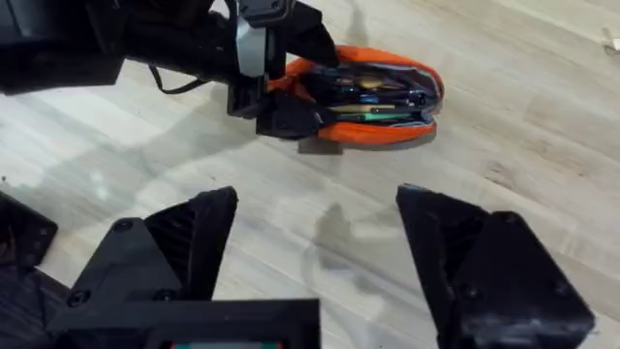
The spot at 90,237 is at a depth of 52.1 centimeters.
The distance from the camera to the spot at 254,157 is 50.4 centimeters.
The estimated depth of the spot at 587,35 from the camera is 47.0 centimeters.
